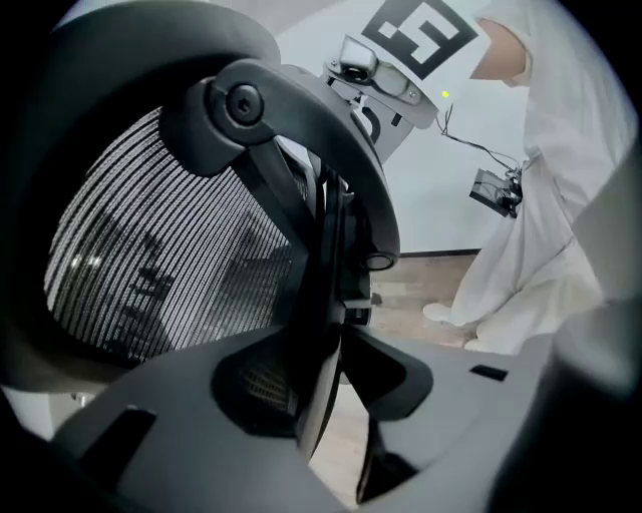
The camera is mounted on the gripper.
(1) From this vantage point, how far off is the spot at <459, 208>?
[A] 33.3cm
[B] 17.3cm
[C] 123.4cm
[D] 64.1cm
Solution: D
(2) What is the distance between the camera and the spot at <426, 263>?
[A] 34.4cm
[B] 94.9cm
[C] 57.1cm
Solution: B
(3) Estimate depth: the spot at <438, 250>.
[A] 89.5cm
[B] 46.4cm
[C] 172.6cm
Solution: A
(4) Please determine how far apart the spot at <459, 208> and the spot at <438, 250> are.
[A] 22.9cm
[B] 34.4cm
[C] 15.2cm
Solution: B
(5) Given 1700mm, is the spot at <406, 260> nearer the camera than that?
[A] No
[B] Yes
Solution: B
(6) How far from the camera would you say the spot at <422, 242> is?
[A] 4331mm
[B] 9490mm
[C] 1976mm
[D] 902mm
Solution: D
